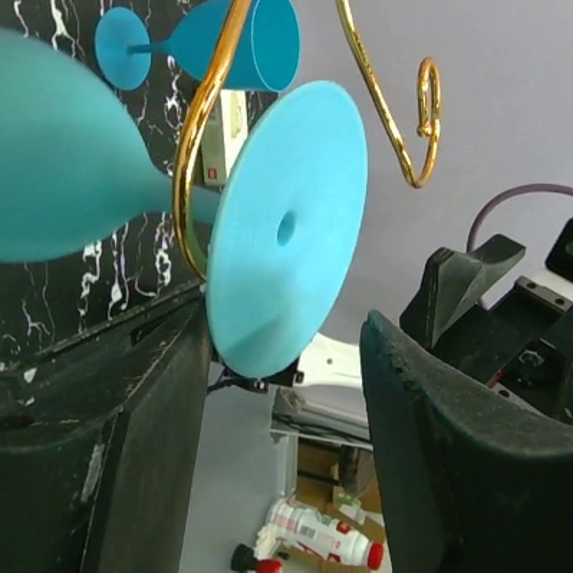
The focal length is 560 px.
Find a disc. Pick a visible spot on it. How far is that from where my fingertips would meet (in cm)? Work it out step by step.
Where the fingertips would meet: pixel (282, 303), depth ≈ 14.9 cm
Disc: pixel (286, 231), depth ≈ 14.1 cm
Ahead = object depth - fingertip depth = 14.1 - 14.9 = -0.8 cm
Right of the fingertips ≈ 0.1 cm
Down from the fingertips ≈ -1.9 cm
Straight-line distance = sqrt(ahead^2 + right^2 + down^2) = sqrt((-0.8)^2 + 0.1^2 + (-1.9)^2) = 2.1 cm
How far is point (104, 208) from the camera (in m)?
0.163
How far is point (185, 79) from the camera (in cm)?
62.0
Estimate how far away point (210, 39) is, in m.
0.446
